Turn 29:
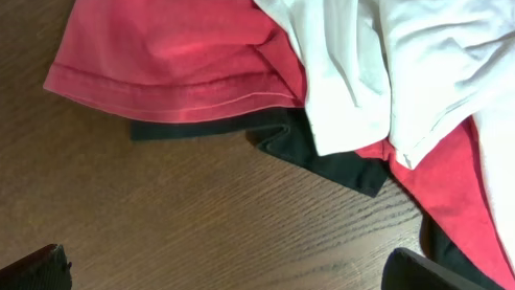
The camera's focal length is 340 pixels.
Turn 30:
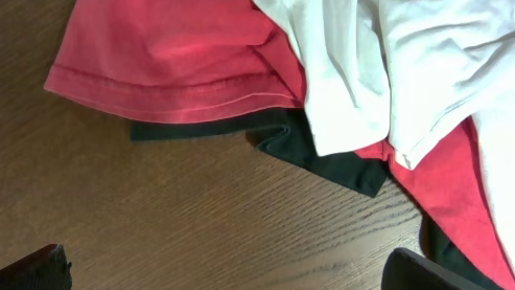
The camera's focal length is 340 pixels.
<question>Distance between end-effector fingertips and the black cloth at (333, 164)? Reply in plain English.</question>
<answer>The black cloth at (333, 164) is 12.6 cm away.</answer>
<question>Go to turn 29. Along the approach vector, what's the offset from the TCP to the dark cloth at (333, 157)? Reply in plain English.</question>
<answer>I'd say 10.6 cm.</answer>
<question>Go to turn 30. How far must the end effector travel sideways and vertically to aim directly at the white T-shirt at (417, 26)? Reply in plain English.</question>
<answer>Roughly 9.8 cm to the right and 5.2 cm up.</answer>
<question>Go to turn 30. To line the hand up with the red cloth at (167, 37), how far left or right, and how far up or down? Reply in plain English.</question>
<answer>Roughly 3.4 cm to the left and 4.4 cm up.</answer>
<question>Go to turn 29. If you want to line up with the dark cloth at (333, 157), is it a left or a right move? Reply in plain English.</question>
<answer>Right, no doubt.</answer>
